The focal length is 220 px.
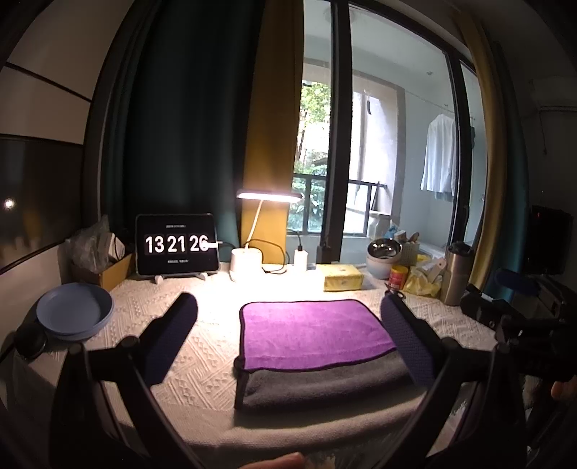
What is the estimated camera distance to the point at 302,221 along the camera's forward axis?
249.7 cm

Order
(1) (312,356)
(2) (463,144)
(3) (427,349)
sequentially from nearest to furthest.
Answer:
(3) (427,349) → (1) (312,356) → (2) (463,144)

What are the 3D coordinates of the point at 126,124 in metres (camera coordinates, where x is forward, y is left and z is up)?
(0.497, 0.503, 0.342)

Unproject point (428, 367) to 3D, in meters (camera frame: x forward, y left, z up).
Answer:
(0.059, -0.054, -0.051)

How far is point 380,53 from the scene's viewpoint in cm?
183.8

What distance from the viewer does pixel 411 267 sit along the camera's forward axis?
0.620m

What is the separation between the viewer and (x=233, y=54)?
478 mm

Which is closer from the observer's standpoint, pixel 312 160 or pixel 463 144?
pixel 463 144

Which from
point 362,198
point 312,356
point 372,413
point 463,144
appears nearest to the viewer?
point 372,413

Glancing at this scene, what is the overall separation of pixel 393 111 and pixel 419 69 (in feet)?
2.611

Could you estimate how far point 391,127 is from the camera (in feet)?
7.335

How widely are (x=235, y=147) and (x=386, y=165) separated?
234.3 cm

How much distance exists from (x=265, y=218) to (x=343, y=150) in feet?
1.353

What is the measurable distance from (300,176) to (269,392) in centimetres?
223.2

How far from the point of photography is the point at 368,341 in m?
0.368

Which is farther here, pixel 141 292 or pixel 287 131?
pixel 287 131

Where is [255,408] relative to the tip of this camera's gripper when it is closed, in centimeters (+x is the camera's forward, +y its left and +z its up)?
(7.8, 3.9, -18.3)

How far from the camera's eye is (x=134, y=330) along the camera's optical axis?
0.316 meters

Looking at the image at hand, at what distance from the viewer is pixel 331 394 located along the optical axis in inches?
9.00

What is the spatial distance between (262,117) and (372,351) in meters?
0.630

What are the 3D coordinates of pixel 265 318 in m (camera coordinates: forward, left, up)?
(0.439, 0.044, -0.179)

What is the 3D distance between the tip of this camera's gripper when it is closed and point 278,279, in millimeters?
536

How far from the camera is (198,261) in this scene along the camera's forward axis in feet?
1.981

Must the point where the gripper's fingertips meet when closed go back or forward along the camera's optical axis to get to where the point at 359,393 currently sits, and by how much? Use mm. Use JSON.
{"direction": "forward", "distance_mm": 101}

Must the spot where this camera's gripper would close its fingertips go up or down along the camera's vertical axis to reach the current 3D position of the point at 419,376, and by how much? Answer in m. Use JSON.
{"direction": "down", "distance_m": 0.024}

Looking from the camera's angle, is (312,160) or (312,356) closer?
(312,356)

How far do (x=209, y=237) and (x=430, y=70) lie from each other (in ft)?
10.412
